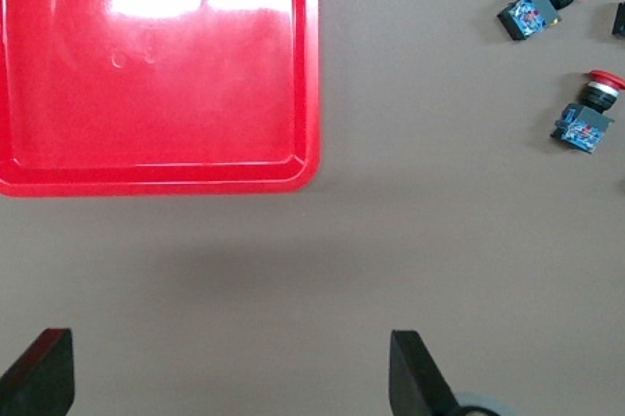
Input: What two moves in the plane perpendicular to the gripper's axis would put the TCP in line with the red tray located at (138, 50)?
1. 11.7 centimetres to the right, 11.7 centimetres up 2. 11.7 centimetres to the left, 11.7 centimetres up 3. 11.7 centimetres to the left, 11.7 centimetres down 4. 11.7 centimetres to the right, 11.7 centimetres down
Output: 2
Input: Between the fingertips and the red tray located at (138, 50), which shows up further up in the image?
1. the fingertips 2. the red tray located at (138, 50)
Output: 2
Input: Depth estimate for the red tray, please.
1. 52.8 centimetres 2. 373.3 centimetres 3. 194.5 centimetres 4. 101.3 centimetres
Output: 1
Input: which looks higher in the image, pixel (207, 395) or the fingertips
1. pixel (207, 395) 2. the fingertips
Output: 2
